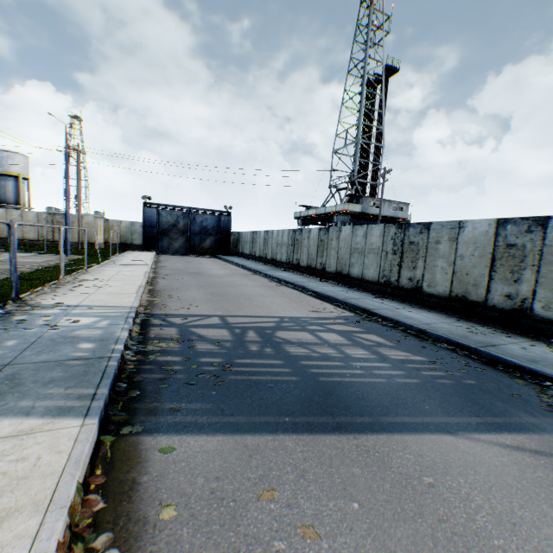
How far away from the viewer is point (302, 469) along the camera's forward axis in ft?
9.41

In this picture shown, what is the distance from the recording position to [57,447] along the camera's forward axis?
2.67m

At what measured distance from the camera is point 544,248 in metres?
7.78

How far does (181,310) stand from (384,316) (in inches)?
261

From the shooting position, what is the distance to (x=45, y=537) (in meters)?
1.89

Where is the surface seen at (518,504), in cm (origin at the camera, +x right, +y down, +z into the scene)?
(231, 218, 264)

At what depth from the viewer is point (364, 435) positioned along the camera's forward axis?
3475 mm

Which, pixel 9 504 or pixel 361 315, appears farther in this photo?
pixel 361 315

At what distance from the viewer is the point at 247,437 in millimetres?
3277

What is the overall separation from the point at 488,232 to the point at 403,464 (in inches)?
354

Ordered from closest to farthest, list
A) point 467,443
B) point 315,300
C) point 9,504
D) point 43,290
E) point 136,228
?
1. point 9,504
2. point 467,443
3. point 43,290
4. point 315,300
5. point 136,228

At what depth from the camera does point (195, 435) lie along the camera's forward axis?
10.6 ft

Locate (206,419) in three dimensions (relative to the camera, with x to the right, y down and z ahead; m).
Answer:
(-0.89, 1.84, 3.55)

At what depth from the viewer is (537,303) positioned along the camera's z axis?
789 centimetres

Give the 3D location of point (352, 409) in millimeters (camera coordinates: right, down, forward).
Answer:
(1106, 1931, 4000)

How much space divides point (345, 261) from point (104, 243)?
98.6 ft

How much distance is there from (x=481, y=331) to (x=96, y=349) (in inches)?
384

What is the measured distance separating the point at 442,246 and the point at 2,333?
13009mm

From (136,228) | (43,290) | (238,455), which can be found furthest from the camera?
(136,228)

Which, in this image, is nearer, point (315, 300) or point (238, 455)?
point (238, 455)

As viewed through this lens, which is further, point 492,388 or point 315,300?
point 315,300

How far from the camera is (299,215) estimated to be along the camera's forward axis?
40344 millimetres

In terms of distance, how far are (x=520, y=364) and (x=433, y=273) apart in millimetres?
5642
